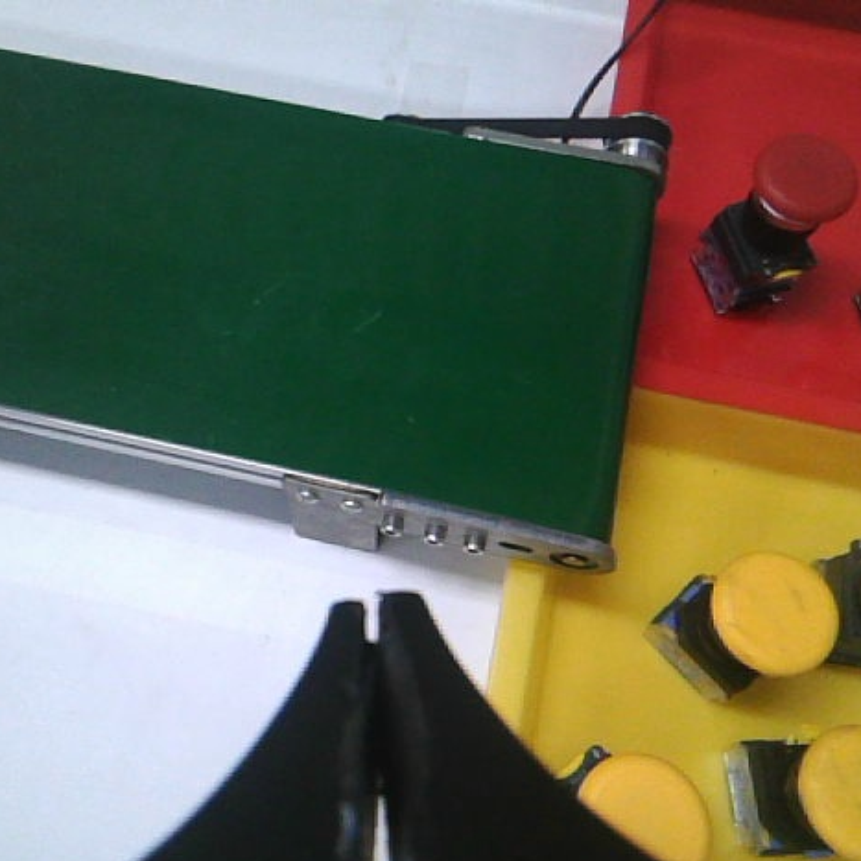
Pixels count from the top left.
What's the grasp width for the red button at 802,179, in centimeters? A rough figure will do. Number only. 4
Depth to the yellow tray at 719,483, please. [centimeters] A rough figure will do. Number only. 37
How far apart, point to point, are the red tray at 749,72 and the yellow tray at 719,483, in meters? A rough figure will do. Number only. 0.22
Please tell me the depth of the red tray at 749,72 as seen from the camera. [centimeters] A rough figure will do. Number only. 45
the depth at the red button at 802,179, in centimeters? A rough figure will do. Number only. 34
